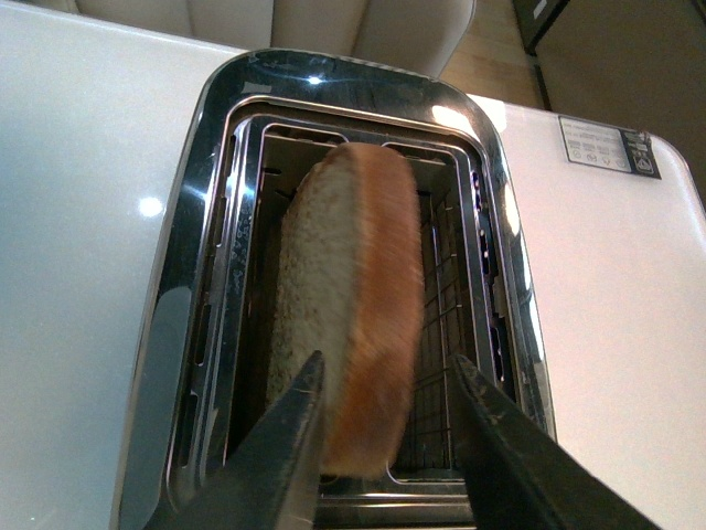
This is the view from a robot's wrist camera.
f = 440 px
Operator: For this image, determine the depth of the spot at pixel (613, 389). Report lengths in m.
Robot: Roughly 0.421 metres.
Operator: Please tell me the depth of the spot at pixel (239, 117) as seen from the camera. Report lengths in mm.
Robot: Roughly 194 millimetres.
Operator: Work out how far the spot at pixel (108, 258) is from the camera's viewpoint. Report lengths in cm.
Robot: Roughly 35.4 centimetres.
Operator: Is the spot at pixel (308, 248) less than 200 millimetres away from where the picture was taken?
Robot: Yes.
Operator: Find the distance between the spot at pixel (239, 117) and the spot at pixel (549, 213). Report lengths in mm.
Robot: Roughly 401 millimetres.
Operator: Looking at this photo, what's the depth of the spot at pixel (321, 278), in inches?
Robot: Roughly 5.1 inches.
